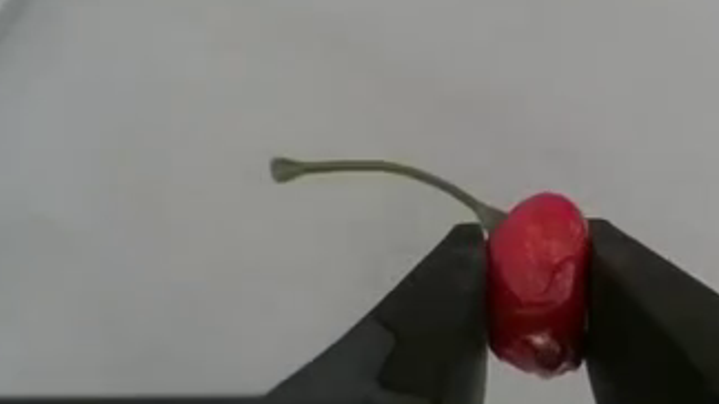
Say the depth of the spot at pixel x=18, y=285. (Unit: cm) Just the number.
18.2
What's the range from the camera to the small red cherry @ x=538, y=276 (cm)? Just the number.
8.8
Could you estimate how far the spot at pixel x=378, y=356 is from the camera (cm)? Just the number.
6.8
How far from the camera would you say the spot at pixel x=32, y=322 is (cm)? Just the number.
18.3
Depth of the spot at pixel x=347, y=254 from the viewer (cm)? Just the number.
19.2
What is the depth separation between the spot at pixel x=527, y=278 and the spot at pixel x=447, y=165, the farther of the two (cm)? Just the number.
10.6
